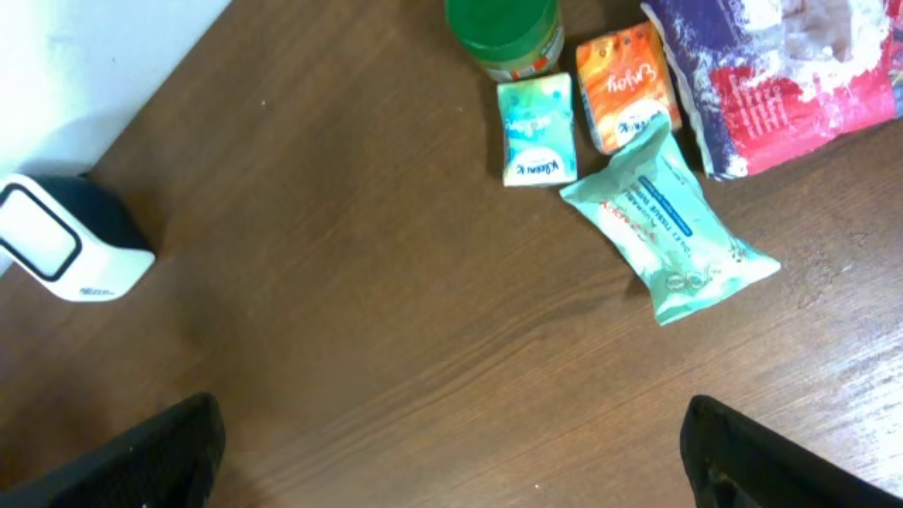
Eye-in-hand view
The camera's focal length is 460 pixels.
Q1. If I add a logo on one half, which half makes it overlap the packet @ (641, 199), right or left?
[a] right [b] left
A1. [a] right

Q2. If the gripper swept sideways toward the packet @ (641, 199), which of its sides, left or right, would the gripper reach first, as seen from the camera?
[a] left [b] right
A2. [a] left

